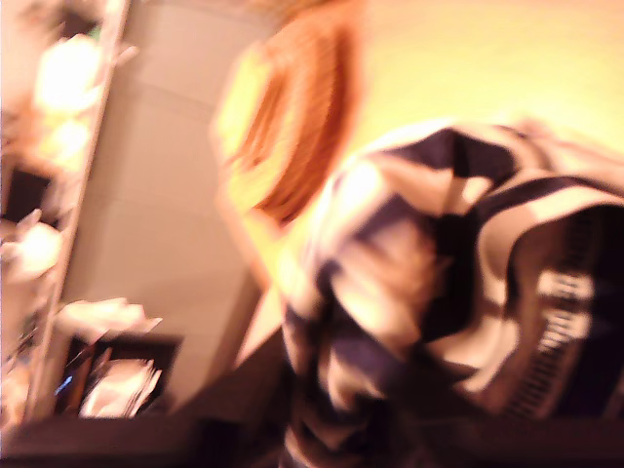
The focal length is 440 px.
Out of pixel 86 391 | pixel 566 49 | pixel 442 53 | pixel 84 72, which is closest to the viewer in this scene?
pixel 566 49

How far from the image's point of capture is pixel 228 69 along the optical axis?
1.692 metres

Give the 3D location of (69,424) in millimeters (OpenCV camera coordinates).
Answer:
(-32, 24, 57)

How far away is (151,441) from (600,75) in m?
0.206

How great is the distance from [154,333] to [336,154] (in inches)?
82.94

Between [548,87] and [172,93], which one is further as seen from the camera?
[172,93]

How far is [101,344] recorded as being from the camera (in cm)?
208.0

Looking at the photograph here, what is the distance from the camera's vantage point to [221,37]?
5.350 ft

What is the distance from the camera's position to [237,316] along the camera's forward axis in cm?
233.6

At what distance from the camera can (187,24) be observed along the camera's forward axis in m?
1.574

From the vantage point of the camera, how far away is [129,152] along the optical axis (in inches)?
68.04

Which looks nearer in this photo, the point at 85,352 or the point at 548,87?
the point at 548,87

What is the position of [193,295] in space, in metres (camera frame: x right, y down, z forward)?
(-0.608, 0.305, 2.170)

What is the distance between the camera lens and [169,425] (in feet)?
0.185

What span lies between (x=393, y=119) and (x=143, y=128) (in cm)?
160.5

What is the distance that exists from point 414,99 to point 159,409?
8.065ft

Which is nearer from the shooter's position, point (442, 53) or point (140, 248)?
point (442, 53)

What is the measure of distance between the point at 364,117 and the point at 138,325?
207.8 cm

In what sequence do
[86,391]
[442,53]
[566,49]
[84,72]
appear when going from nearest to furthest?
[566,49] → [442,53] → [84,72] → [86,391]

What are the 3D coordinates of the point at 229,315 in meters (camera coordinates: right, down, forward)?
(-0.461, 0.427, 2.314)

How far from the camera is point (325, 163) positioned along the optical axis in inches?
14.15

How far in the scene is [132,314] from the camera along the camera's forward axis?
208.9 centimetres

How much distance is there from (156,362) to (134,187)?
0.970 metres
